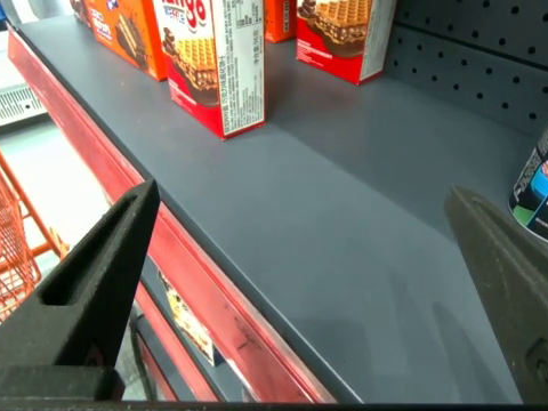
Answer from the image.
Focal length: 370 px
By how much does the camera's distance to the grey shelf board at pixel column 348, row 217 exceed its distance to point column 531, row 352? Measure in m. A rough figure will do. 0.18 m
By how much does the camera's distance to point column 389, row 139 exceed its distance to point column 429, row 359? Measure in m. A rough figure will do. 0.15 m
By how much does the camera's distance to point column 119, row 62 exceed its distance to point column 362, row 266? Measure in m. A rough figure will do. 0.23 m
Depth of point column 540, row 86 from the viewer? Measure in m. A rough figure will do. 0.35 m
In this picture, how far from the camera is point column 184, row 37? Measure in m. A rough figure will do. 0.32 m
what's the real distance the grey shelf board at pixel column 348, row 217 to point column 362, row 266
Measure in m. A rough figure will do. 0.04 m
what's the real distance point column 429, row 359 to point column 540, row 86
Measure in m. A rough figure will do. 0.30 m
